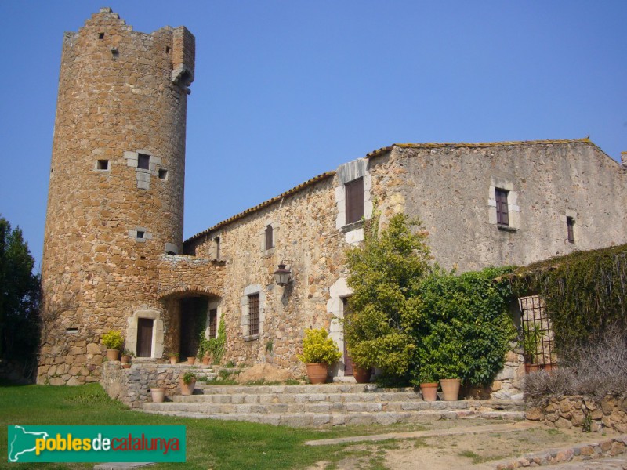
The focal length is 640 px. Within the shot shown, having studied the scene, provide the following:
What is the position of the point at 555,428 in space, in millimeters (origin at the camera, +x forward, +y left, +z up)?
(9328, -3509, -2815)

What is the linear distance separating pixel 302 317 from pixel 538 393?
7556mm

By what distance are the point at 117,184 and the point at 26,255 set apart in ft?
16.3

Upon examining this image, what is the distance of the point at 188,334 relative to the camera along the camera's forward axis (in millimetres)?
22125

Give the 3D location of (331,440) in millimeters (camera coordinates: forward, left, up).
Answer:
(8867, -243, -2838)

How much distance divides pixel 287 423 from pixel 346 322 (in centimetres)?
411

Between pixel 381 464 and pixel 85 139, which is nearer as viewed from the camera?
pixel 381 464

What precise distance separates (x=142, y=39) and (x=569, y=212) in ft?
46.7

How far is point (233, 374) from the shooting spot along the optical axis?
18.0 metres

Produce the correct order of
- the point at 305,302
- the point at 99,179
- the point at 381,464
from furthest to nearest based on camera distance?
the point at 99,179
the point at 305,302
the point at 381,464

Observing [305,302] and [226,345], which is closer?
[305,302]

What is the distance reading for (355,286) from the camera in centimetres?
1388

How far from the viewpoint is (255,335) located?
18641 millimetres

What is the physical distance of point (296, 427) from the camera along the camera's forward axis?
10.3 metres

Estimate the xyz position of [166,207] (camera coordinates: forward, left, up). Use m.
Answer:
(20.72, 4.74, 0.90)

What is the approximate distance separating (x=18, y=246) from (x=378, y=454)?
18.0 meters

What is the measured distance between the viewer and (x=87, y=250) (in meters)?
19.1

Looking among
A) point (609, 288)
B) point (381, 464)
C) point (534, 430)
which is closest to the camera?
point (381, 464)

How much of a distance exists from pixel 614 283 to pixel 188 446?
7.51 metres

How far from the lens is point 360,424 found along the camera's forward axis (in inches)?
415

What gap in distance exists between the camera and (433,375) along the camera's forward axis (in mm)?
12859

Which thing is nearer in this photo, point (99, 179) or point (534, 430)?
point (534, 430)

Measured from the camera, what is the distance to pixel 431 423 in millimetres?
10430
